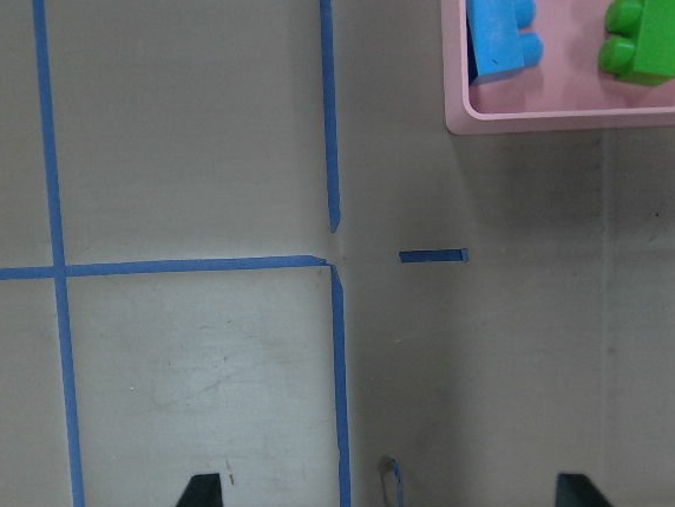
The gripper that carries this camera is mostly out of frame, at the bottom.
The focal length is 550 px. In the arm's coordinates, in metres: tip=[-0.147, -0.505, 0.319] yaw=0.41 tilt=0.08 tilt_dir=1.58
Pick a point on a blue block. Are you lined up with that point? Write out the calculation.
Blue block: at (500, 50)
Where the gripper would land: (356, 335)
Gap right in the image: about 0.117 m
Gap up in the image: about 0.229 m
Image right, in the arm's axes = (cos(yaw), sin(yaw)) = (cos(0.41), sin(0.41)) = (0.917, 0.399)
Image up, in the arm's axes = (-sin(yaw), cos(yaw)) = (-0.399, 0.917)
Move = gap right * image right + gap up * image up = 0.117 * (0.917, 0.399) + 0.229 * (-0.399, 0.917) = (0.016, 0.257) m
Goal = tip + move = (-0.147, -0.505) + (0.016, 0.257) = (-0.131, -0.248) m
Distance to move = sqrt(0.016^2 + 0.257^2) = 0.257 m
Lined up (within 0.02 m)? 0.257 >= 0.02, so no
